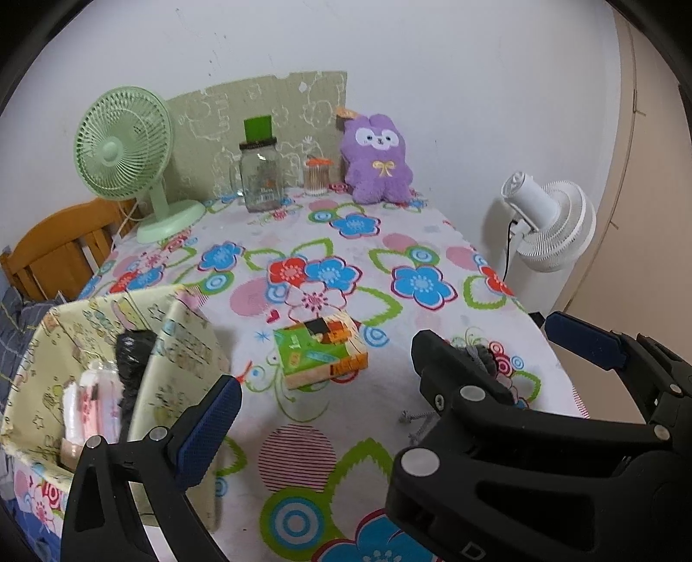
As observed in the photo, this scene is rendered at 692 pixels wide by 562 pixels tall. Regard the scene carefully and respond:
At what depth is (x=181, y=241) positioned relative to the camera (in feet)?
1.353

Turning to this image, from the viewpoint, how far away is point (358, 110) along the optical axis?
490 millimetres

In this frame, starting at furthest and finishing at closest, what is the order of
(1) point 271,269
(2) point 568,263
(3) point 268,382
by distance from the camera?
(2) point 568,263 > (1) point 271,269 > (3) point 268,382

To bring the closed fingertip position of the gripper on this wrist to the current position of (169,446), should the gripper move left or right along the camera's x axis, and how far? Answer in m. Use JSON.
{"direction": "left", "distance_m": 0.057}

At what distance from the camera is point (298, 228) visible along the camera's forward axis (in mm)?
424

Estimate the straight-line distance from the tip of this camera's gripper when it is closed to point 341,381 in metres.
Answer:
0.094

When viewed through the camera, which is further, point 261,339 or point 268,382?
point 261,339

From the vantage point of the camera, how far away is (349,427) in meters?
0.189

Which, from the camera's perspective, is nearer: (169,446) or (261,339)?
(169,446)

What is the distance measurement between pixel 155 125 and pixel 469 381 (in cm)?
49.9

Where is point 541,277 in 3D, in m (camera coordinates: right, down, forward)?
(0.874, -0.112, 0.977)

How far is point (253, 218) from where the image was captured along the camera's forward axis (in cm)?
46.0

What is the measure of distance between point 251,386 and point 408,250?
0.902 ft

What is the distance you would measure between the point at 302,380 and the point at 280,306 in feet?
0.350

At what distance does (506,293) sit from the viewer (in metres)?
0.306

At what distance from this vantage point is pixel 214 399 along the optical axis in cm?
8.9

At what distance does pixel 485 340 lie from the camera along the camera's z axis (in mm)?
251

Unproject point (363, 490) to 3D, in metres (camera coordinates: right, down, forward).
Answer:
(0.011, 0.130, 0.152)

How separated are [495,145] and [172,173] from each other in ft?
2.819

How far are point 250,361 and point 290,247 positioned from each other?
0.658ft

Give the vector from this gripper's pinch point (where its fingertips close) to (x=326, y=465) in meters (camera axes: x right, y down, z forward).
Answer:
(-0.015, 0.082, 0.034)

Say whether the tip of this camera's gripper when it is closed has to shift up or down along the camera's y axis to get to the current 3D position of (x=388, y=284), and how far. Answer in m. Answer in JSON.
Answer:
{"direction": "up", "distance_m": 0.056}

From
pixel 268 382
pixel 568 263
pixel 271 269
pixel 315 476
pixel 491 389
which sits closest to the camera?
pixel 491 389

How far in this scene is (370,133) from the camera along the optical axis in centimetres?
46.4

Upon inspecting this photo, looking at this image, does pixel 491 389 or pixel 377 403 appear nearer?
pixel 491 389

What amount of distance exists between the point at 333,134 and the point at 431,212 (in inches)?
11.42

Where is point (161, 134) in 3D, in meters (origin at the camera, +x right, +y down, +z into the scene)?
(-0.304, -0.273, 0.285)
